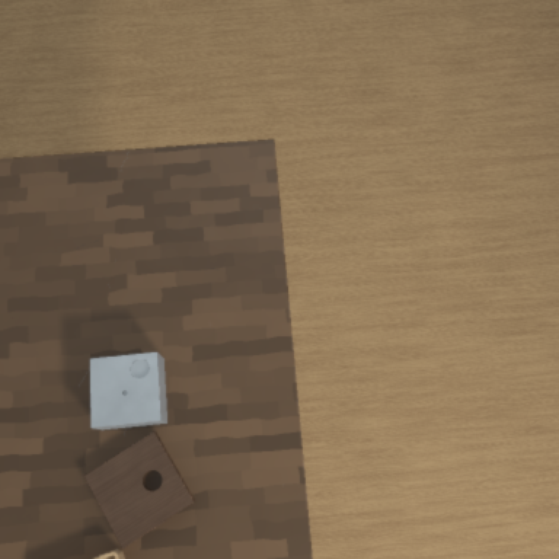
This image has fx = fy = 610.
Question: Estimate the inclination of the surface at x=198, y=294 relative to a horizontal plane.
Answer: 0°

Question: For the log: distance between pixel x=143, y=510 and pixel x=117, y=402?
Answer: 138 millimetres

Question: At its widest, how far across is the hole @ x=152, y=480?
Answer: 25 millimetres

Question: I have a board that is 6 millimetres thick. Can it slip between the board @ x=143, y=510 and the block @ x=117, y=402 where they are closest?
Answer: yes

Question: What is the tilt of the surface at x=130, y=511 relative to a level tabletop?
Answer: 0°

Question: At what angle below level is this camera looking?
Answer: 74°

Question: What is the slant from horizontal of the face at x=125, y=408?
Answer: 0°

